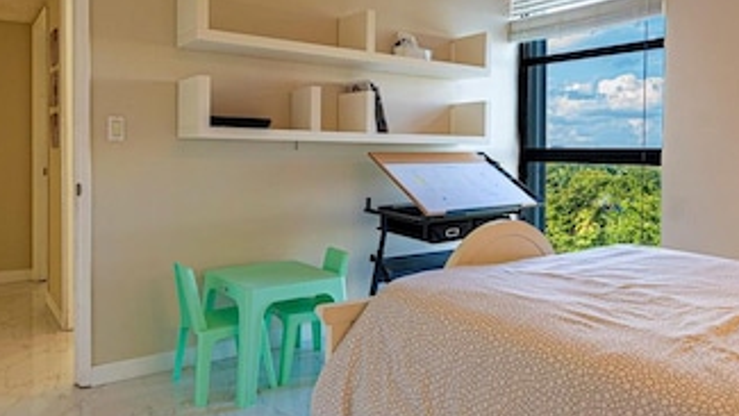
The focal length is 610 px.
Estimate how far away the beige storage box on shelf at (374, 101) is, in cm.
345.7
